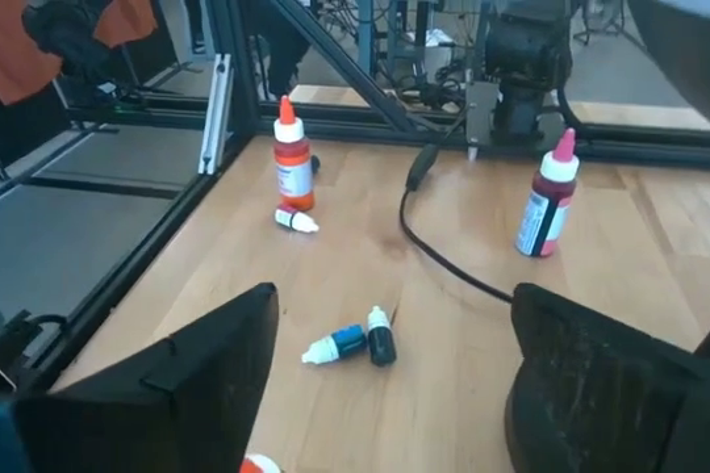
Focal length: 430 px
Input: Measure the gap from the fingertips to the bottle located at 554,181. Give it in meters. Return JSON.
Output: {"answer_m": 0.284}
Input: How far forward must the end effector still travel before its fingertips come level with the pink cap located at 563,153? Give it in meters. Return JSON.
Output: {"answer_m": 0.242}
Input: In which lateral direction, left or right, does the pink cap located at 563,153 sit relative to the gripper? Return JSON.
Output: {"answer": "right"}
